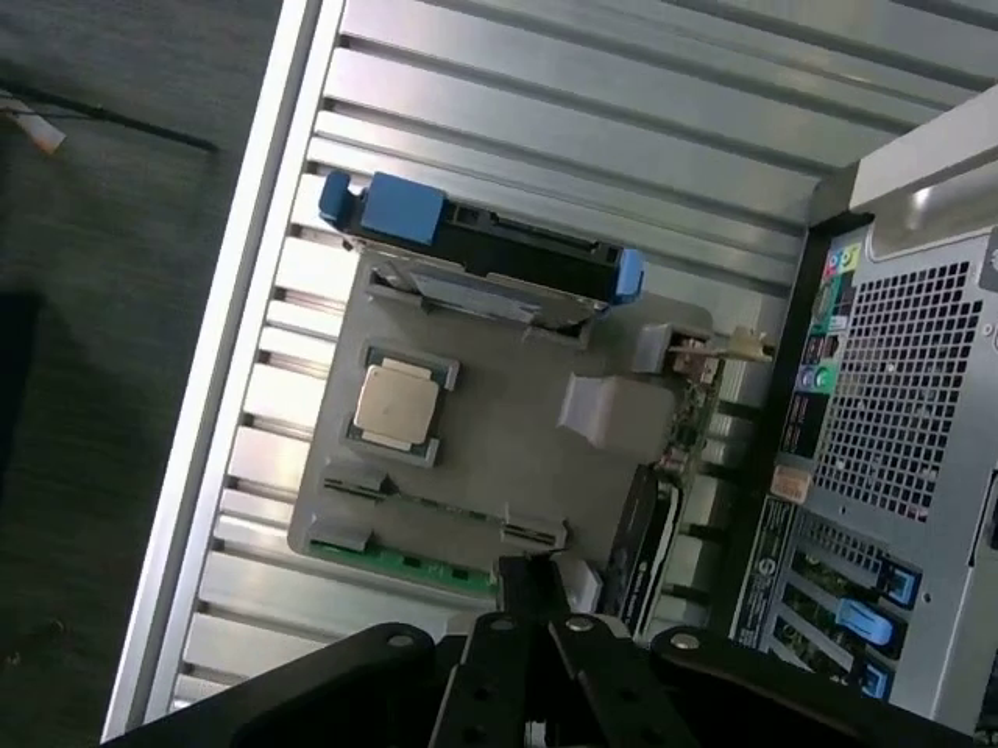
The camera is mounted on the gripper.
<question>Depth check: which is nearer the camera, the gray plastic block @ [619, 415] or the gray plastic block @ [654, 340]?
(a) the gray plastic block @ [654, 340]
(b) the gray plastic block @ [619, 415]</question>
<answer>b</answer>
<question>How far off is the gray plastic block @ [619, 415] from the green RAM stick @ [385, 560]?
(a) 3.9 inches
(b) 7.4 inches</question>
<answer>b</answer>
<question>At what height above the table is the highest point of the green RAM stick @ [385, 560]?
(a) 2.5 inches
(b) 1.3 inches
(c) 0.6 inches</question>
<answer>b</answer>
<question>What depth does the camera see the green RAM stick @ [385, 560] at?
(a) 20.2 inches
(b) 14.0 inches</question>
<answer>b</answer>
